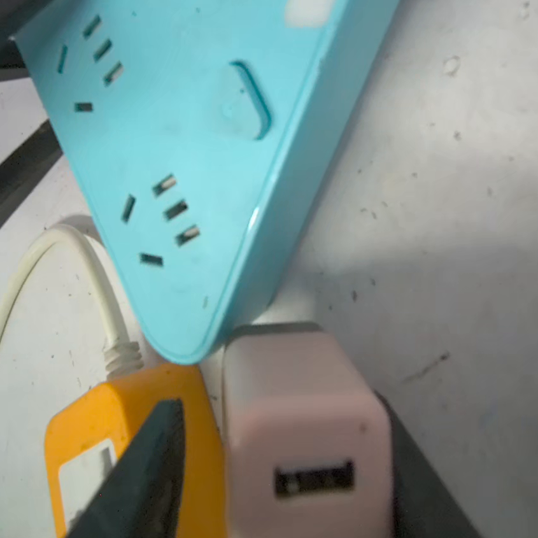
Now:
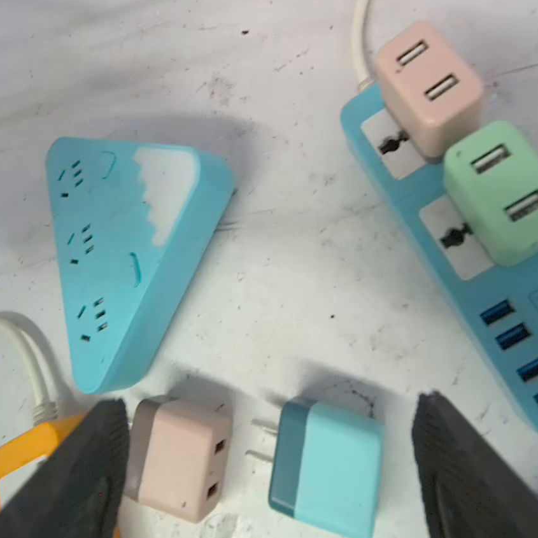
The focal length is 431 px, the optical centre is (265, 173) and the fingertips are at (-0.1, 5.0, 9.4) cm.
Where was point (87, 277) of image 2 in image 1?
[125, 137]
